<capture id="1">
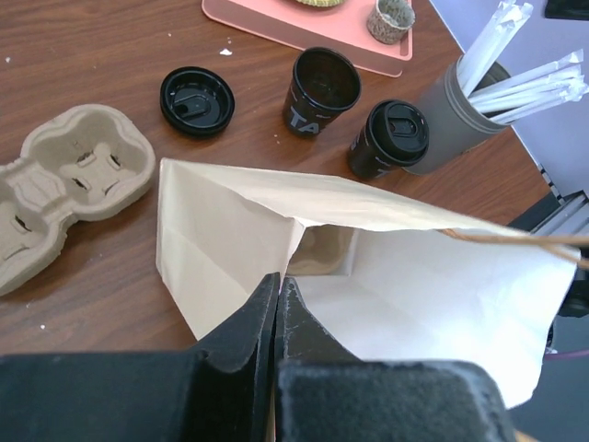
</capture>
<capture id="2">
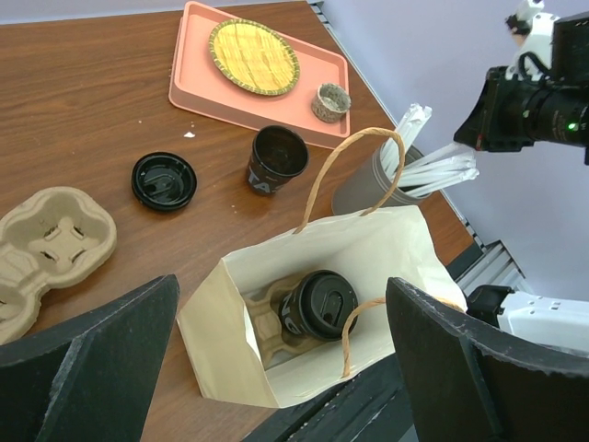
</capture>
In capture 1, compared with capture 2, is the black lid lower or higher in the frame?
Higher.
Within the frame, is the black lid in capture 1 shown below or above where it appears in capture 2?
Above.
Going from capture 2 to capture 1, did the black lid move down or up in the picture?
Up.
